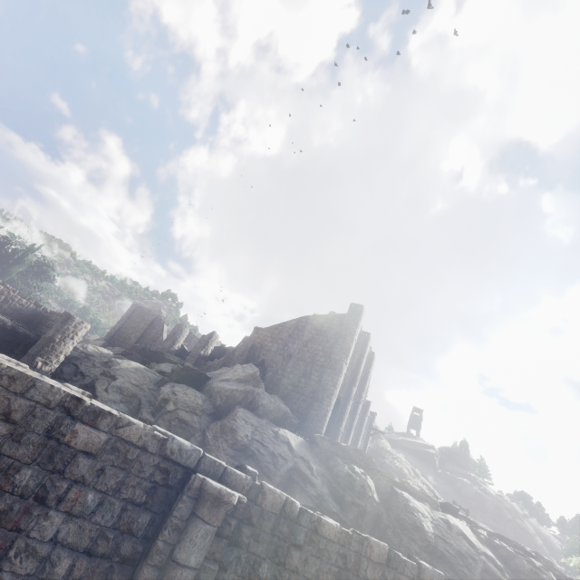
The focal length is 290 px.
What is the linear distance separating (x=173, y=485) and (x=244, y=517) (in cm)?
174

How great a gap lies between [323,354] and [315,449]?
30.4 feet

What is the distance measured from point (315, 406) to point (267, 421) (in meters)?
6.23

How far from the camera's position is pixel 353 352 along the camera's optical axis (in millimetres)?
28156

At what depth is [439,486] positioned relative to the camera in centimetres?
5888

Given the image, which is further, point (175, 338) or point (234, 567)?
point (175, 338)

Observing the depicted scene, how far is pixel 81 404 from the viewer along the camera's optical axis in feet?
17.6

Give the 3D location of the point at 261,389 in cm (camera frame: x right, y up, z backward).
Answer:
(-201, -697, -2038)

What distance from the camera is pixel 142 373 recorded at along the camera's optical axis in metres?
22.2

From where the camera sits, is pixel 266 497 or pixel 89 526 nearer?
pixel 89 526

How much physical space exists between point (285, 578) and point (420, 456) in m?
77.0

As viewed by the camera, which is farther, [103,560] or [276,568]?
[276,568]

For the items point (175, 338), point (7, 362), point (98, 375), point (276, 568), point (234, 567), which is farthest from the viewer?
point (175, 338)

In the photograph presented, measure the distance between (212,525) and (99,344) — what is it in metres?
29.8

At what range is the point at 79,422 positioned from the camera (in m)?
5.29

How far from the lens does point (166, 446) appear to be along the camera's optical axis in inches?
228

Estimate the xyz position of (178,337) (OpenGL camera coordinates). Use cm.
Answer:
(-1289, -548, -3341)

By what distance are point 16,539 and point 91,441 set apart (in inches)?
60.3

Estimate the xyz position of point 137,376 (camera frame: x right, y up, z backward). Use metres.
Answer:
(-11.28, -6.39, -21.42)

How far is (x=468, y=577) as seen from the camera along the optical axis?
1420cm

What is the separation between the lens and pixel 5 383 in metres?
4.92

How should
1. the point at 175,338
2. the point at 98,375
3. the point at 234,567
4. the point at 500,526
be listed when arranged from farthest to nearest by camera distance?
the point at 500,526 > the point at 175,338 > the point at 98,375 > the point at 234,567

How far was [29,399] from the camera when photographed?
503 centimetres
